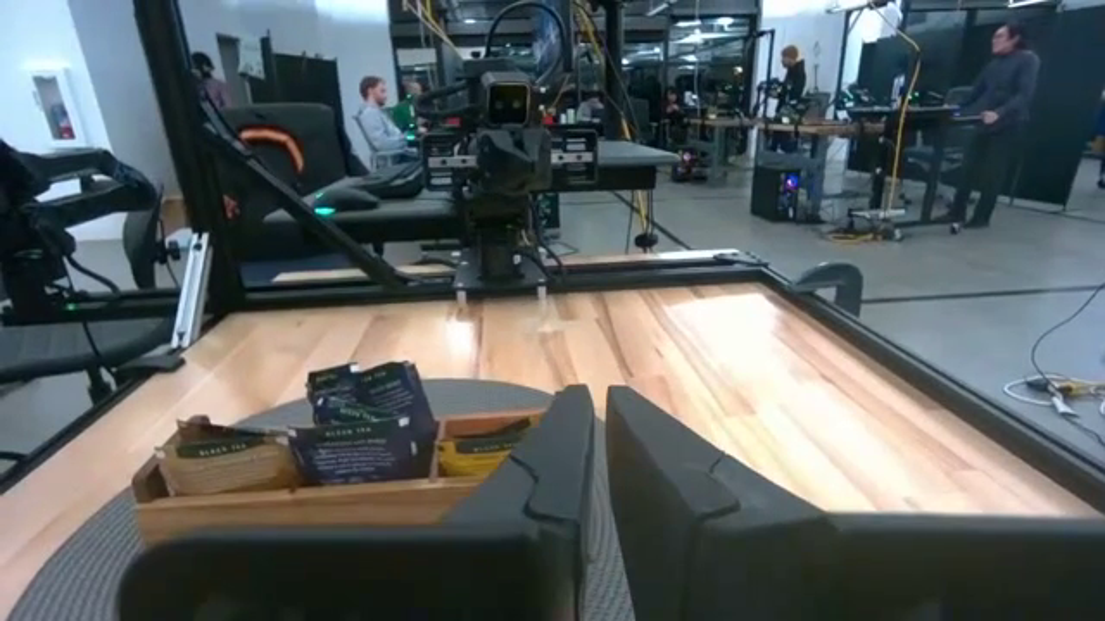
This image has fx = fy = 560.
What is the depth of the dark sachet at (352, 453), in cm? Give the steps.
Real size ≈ 6.6 cm
Opposite edges: (296, 459), (416, 447)
Size in pixels = √((416 − 296)² + (459 − 447)²) = 121 px
Distance from the camera = focal length × real size ÷ size in pixels = 560 × 6.6 ÷ 121 = 30.5 cm
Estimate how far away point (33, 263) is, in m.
0.704
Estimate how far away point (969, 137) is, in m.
4.389
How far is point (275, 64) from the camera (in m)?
4.781
